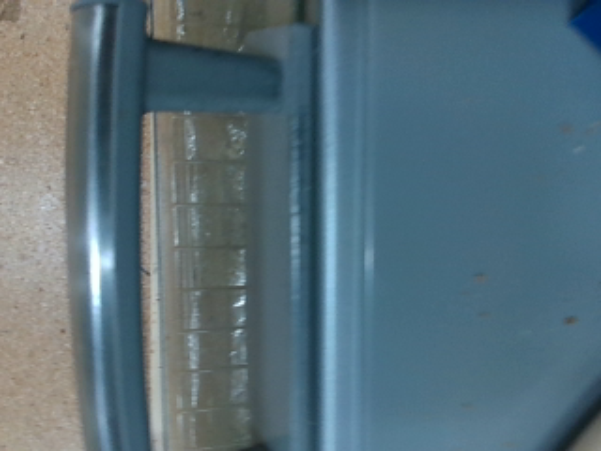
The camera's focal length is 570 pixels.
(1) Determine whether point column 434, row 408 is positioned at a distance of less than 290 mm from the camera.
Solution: yes
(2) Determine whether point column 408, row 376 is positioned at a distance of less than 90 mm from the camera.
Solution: no
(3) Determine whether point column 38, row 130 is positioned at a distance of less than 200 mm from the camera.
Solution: no
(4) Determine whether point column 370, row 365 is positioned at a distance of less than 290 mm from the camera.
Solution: yes
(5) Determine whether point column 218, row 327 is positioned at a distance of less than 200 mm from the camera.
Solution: no
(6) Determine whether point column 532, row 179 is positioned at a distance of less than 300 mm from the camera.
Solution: yes
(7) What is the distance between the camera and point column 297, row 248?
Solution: about 138 mm
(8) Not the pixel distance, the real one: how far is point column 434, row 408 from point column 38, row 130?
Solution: about 289 mm
